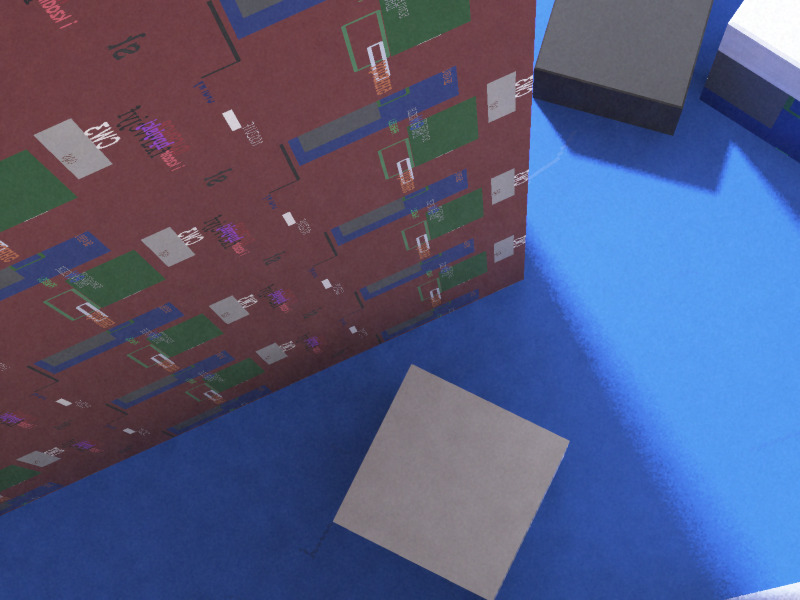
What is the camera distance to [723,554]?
1.230 ft

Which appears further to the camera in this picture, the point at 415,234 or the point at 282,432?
the point at 282,432

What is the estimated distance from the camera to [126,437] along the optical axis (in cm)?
36.2

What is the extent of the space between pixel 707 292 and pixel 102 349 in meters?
0.162

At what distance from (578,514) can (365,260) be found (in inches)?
4.21

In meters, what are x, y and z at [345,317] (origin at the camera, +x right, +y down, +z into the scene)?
(-0.011, 0.004, 0.342)

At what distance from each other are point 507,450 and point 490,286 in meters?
0.048

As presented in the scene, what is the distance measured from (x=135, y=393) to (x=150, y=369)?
0.016 m

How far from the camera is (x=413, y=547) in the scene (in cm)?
34.3

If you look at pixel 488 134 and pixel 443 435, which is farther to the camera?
pixel 443 435

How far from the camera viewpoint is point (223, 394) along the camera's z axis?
0.364 m

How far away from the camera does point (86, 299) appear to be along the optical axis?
24.7 cm

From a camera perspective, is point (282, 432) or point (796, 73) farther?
point (282, 432)

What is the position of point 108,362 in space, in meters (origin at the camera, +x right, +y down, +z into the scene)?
(-0.051, 0.011, 0.290)

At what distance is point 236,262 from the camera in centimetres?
26.4

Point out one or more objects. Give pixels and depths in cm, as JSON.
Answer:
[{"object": "cube", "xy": [452, 482], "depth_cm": 34.5}]

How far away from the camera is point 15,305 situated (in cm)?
23.5

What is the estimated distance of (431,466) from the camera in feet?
1.135
